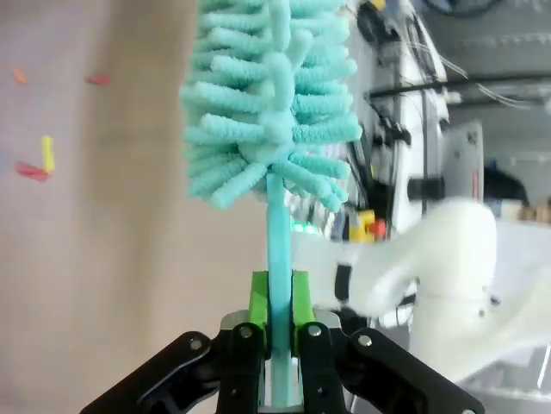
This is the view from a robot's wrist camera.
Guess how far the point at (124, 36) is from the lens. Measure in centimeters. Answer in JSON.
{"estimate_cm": 24.9}
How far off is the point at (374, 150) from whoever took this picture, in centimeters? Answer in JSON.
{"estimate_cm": 91.0}
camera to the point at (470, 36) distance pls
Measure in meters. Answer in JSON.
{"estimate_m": 2.393}
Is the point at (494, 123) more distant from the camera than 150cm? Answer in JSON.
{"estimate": true}
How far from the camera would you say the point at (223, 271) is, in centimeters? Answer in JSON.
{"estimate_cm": 35.6}
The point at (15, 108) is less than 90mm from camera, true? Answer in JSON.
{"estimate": false}
